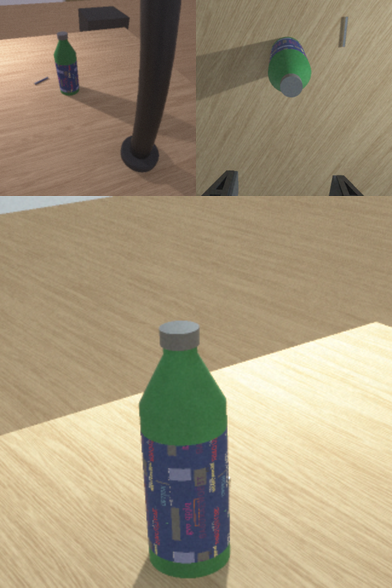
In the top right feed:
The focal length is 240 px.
the driver bit at (344, 31) in-plane end effector correction = Right: 12.6 centimeters and up: 4.0 centimeters.
shift to point the gripper at the bottle at (288, 67) = Right: 0.9 centimeters and up: 1.4 centimeters.
fingertip approach offset of the bottle at (288, 67) = 20.9 centimeters.
jaw tips to the driver bit at (344, 31) forward along the gripper's pointing direction = 37.3 centimeters.
